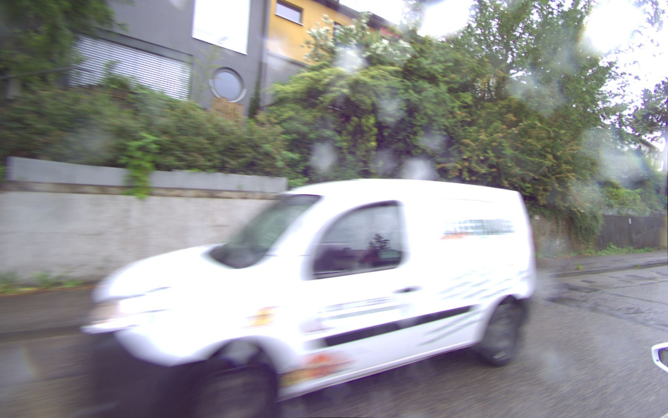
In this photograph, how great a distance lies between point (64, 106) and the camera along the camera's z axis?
6124mm

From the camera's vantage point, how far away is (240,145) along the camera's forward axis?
742cm

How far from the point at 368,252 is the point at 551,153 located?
11.7 metres

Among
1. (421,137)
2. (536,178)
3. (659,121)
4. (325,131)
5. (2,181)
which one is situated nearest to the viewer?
(2,181)

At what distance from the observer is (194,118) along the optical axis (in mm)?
7390

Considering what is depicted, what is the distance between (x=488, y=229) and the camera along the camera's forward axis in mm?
3395

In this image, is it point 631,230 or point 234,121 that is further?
point 631,230

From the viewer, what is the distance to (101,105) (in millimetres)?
6432

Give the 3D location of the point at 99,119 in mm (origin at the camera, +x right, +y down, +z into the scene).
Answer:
(-4266, -1595, 6173)

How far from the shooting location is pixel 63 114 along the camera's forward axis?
19.9ft

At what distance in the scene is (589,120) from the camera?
11.6 metres

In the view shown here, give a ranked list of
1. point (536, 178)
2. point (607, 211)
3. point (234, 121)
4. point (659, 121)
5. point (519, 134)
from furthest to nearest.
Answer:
point (659, 121) > point (607, 211) > point (536, 178) > point (519, 134) > point (234, 121)

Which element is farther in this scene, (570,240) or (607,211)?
(607,211)

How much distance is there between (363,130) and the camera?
8.61 m

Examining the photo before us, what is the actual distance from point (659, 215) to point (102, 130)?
23.3 metres

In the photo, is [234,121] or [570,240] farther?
[570,240]

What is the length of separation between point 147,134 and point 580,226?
48.5 feet

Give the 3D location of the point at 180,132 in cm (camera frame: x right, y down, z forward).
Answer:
(-316, -154, 692)

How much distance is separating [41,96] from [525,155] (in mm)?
11034

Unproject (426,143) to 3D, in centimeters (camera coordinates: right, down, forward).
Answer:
(266, -193, 1017)

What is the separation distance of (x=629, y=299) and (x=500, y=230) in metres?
4.76

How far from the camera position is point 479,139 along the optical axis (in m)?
9.05

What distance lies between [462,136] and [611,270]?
5.56m
